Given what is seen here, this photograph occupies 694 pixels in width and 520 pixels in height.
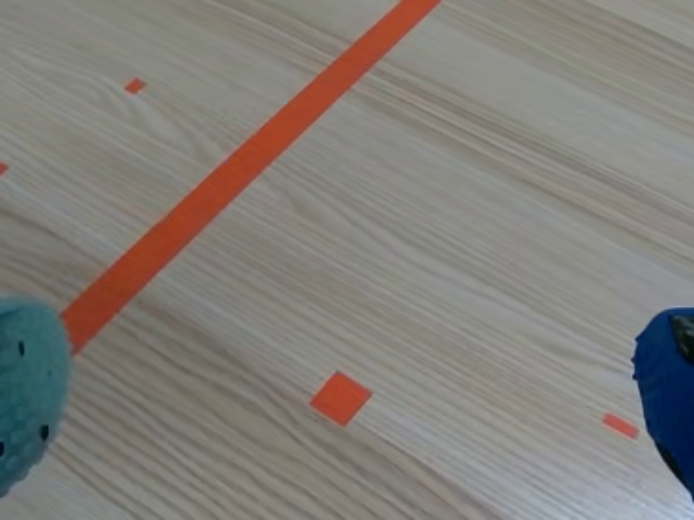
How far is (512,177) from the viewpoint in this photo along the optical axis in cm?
38.2

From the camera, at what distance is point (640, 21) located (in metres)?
0.456

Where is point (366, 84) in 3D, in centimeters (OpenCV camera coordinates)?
(1.2, -9.8, 41.9)

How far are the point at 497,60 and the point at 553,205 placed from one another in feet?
0.360

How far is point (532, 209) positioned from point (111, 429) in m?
0.224

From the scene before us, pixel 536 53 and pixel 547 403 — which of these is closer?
pixel 547 403

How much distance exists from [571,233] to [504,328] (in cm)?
6.8

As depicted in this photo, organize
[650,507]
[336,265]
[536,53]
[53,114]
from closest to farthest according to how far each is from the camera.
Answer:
[650,507] → [336,265] → [53,114] → [536,53]

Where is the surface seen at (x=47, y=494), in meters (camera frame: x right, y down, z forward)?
(-0.116, 0.091, 0.288)

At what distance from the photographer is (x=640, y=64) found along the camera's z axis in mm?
435

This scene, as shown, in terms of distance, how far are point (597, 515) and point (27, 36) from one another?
1.292 feet

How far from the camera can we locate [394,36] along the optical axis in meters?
0.443

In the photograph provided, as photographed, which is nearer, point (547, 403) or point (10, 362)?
point (10, 362)

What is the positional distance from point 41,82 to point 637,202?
1.066 ft

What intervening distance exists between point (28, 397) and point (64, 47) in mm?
370

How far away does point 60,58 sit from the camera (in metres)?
0.427

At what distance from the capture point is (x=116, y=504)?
28.6cm

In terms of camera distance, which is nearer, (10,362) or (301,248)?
(10,362)

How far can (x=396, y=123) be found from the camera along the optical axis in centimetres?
40.3

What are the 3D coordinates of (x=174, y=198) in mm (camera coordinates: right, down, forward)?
(-84, -30, 372)

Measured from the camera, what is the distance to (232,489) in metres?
0.289

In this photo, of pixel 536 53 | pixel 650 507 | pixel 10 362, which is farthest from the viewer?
pixel 536 53

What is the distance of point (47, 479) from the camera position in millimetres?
291
